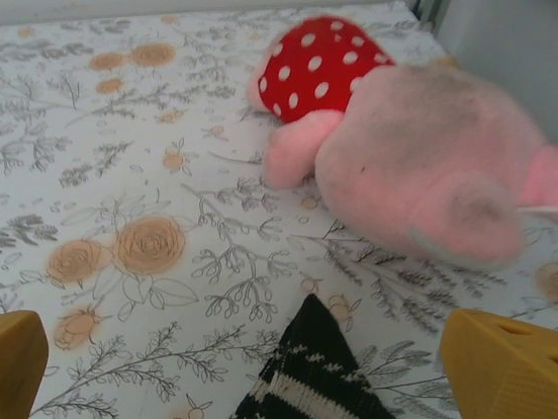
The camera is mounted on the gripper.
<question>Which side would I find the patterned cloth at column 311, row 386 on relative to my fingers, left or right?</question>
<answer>Hmm, right.</answer>
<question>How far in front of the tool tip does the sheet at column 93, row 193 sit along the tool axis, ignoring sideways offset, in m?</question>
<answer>0.152 m along the approach axis.</answer>
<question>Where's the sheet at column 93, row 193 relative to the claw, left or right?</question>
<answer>It's left for the sheet at column 93, row 193.</answer>
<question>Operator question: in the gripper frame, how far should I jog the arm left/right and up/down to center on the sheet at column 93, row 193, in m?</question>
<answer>It's 0.093 m left and 0.043 m down.</answer>
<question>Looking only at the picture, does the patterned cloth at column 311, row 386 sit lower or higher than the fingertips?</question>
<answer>The patterned cloth at column 311, row 386 is lower in the picture.</answer>
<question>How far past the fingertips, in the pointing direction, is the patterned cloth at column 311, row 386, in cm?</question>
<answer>Looks like 4.1 cm.</answer>
